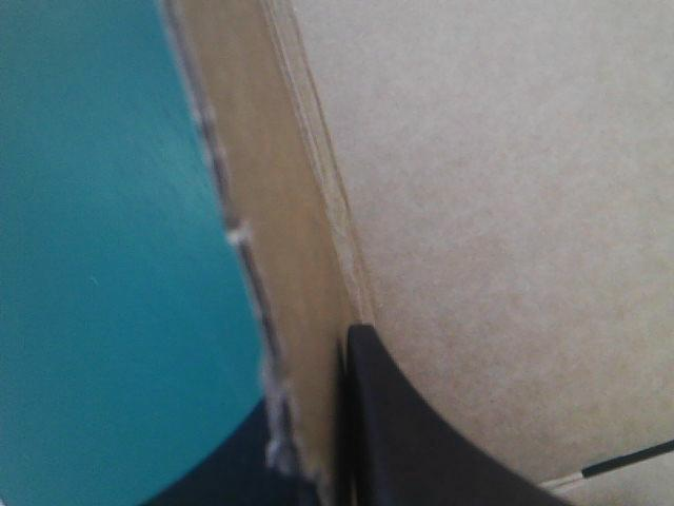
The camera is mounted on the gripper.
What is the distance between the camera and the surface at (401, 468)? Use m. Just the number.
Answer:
0.065
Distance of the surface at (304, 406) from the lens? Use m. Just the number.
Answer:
0.083
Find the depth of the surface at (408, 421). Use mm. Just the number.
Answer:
78
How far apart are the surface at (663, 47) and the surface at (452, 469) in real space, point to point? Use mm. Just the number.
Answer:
192
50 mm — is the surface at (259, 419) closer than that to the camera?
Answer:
no
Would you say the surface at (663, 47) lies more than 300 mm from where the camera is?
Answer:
no
